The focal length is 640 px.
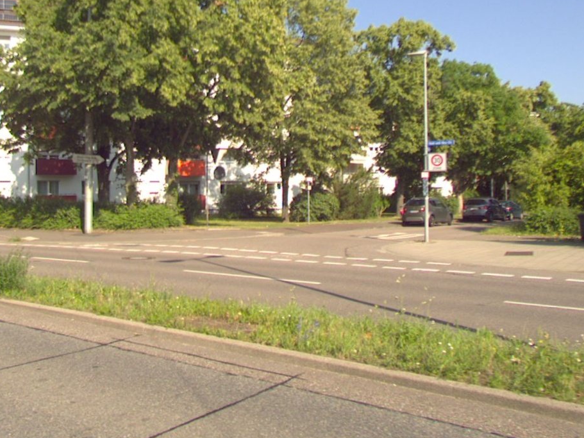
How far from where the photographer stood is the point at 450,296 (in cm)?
1013

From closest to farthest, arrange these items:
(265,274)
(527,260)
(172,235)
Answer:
(265,274)
(527,260)
(172,235)

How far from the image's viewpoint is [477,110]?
45.4 meters

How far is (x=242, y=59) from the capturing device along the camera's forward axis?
77.8ft

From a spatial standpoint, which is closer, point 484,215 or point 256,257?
point 256,257

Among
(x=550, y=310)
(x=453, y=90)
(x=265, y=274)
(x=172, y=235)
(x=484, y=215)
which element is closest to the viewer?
(x=550, y=310)

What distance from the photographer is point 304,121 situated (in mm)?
35817

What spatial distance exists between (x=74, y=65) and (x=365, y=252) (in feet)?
39.8

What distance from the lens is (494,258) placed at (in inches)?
663

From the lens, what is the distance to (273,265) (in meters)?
14.2

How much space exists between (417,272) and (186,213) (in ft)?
60.2

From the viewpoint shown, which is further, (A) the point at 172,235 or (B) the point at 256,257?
(A) the point at 172,235

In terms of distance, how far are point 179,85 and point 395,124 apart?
95.9 ft

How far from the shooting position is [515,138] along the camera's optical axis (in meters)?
54.7

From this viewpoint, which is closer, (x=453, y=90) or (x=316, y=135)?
(x=316, y=135)

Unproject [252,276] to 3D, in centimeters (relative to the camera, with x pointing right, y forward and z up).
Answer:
(-76, 1222, -105)

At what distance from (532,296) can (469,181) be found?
50126mm

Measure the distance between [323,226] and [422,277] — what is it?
72.7 ft

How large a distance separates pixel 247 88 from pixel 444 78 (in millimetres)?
35122

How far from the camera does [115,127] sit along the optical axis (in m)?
26.9

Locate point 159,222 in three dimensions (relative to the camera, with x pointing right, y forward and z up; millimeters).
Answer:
(-5498, 26040, -157)

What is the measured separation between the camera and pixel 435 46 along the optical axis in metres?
47.7

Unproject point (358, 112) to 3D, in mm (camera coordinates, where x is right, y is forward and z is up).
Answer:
(3650, 36660, 5822)
